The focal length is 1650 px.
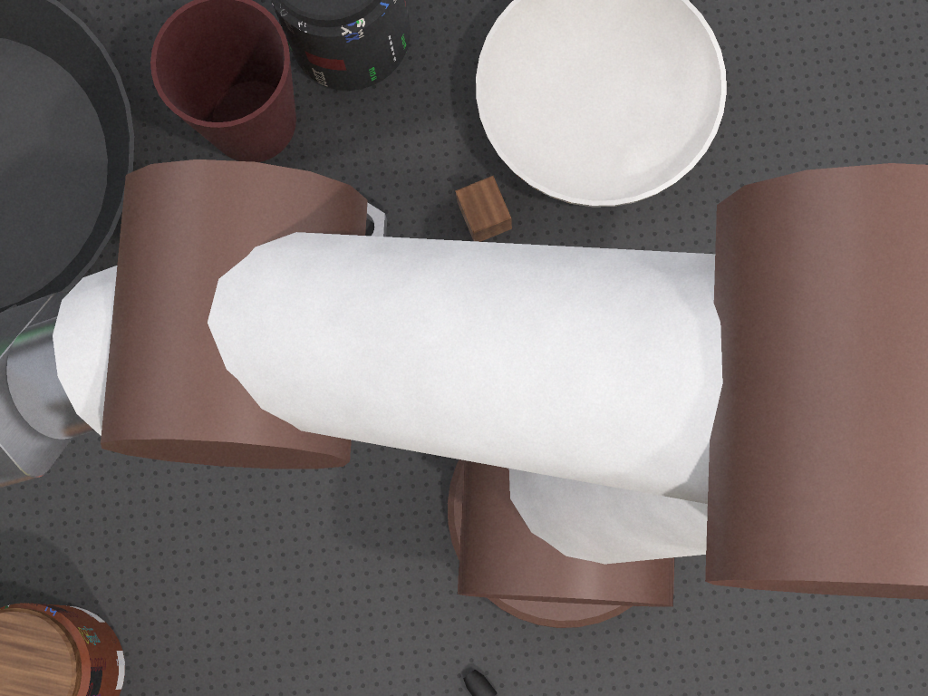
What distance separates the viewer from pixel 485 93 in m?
1.017

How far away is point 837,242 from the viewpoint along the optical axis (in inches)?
17.83

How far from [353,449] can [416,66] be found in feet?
0.818

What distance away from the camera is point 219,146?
1.007 meters

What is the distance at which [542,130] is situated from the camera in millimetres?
1042

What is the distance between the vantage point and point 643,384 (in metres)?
0.504

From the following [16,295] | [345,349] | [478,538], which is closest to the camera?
[345,349]

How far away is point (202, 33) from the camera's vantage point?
0.983 m

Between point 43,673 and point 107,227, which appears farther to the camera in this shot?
point 107,227

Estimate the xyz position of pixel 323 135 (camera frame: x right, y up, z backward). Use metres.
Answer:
(-0.089, 0.136, -1.053)

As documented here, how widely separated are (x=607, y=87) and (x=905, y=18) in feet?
0.642

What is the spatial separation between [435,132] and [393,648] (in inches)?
12.77

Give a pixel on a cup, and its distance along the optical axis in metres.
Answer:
(227, 76), 1.043 metres

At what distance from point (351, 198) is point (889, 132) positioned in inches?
18.63

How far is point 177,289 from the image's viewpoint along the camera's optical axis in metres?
0.659

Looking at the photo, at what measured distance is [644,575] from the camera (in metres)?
0.771

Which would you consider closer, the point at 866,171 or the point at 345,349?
the point at 866,171

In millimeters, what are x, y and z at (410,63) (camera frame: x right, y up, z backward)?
(-34, 183, -1058)
